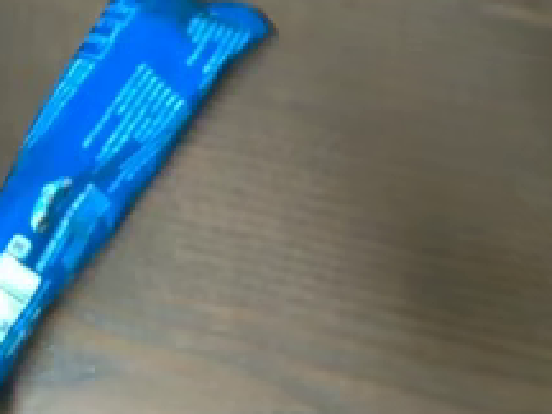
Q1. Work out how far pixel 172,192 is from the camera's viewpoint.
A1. Around 0.324 metres.

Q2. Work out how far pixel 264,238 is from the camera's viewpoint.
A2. Around 0.320 metres.

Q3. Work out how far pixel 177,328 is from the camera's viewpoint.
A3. Around 0.309 metres.

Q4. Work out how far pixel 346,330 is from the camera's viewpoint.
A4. Around 0.310 metres.

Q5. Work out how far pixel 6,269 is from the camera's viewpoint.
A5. Around 0.276 metres.

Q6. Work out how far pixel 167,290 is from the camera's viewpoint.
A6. Around 0.313 metres.

